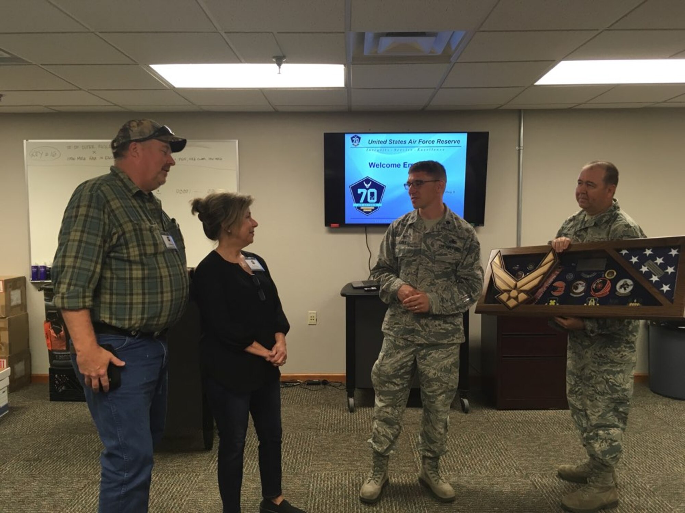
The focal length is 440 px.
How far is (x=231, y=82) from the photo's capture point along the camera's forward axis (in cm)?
288

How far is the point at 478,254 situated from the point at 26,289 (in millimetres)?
3749

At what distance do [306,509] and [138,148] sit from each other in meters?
1.68

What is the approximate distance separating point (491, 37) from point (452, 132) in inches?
54.5

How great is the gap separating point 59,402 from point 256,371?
8.46 ft

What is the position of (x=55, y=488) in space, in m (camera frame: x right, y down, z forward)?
(-1.41, 1.15, 2.19)

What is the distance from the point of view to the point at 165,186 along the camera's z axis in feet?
12.2

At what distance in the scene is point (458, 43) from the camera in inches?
90.0

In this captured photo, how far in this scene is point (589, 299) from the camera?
6.19 feet

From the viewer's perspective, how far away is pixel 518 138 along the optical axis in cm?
367

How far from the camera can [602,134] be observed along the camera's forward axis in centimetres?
364

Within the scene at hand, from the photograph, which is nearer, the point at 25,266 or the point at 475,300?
the point at 475,300

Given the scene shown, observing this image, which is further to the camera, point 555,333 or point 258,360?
point 555,333

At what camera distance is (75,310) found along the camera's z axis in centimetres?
129

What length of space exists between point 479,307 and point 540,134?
2.28 meters

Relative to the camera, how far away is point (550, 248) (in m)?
2.03

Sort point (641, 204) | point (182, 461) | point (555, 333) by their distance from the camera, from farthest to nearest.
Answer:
1. point (641, 204)
2. point (555, 333)
3. point (182, 461)

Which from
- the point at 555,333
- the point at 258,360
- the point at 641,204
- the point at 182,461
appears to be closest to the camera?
the point at 258,360

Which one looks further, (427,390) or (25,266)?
(25,266)

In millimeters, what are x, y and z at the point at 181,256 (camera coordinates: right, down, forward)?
(-579, -1, 1599)

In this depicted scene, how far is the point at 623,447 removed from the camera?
2.60 meters

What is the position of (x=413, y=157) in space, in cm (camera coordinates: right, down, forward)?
(57, -80, 359)

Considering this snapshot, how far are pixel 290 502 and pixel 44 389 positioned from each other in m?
2.70
